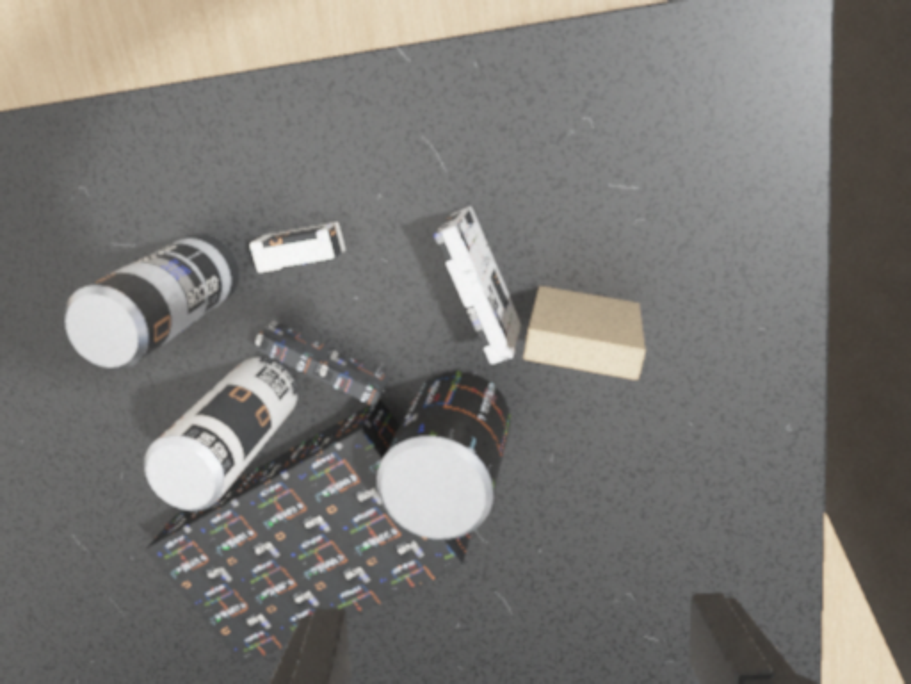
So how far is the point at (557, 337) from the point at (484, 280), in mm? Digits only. 66
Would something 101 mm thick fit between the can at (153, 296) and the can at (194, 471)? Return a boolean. false
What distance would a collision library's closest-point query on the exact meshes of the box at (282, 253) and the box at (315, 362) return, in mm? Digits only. 46
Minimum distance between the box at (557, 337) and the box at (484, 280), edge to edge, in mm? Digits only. 13
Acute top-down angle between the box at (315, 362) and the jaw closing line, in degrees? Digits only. 26
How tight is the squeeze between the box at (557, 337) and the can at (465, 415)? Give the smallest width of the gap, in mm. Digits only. 61
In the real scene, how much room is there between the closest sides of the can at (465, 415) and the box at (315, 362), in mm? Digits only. 24
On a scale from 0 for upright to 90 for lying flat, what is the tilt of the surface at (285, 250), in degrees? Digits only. 90
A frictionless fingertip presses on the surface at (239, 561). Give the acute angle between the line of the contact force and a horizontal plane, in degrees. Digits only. 90
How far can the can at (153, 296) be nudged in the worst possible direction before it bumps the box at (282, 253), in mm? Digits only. 24
